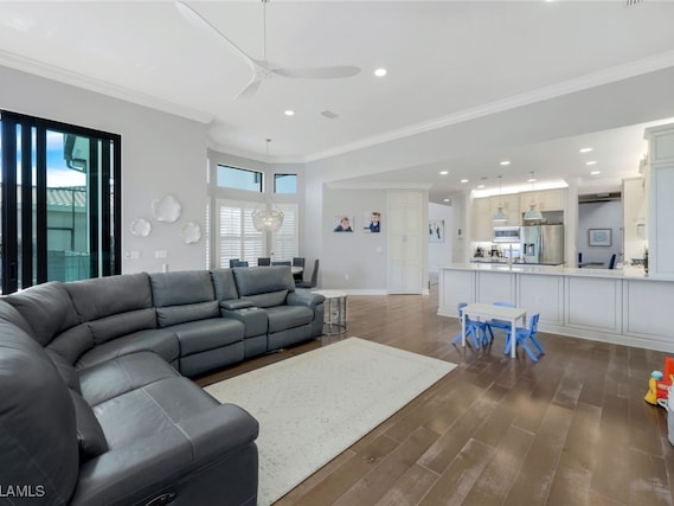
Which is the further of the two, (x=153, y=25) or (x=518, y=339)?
(x=518, y=339)

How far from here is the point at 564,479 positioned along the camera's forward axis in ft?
6.02

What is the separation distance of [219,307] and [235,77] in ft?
9.92

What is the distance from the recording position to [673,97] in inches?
142

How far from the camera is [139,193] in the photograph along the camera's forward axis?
4906mm

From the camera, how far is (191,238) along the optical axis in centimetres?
541

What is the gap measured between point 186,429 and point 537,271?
202 inches

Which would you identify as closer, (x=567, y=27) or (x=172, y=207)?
(x=567, y=27)

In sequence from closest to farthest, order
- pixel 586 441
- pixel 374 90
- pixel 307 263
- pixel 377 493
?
1. pixel 377 493
2. pixel 586 441
3. pixel 374 90
4. pixel 307 263

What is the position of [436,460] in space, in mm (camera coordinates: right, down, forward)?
(630, 1309, 2004)

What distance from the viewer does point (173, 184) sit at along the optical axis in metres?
5.25

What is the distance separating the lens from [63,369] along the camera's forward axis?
2.00 meters

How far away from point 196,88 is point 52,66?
5.43 ft

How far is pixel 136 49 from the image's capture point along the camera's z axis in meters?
3.69

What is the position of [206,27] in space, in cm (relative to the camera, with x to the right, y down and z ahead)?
(-97, -168, 241)

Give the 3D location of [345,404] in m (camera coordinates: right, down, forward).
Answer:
(0.07, 1.28, 2.70)

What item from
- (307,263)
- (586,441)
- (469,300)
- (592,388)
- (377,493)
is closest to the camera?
(377,493)

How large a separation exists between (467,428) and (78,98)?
598 cm

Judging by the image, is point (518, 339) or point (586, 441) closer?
point (586, 441)

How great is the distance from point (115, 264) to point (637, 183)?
391 inches

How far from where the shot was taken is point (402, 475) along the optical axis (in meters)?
1.88

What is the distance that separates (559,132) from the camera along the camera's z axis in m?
4.32

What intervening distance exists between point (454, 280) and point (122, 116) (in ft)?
19.5
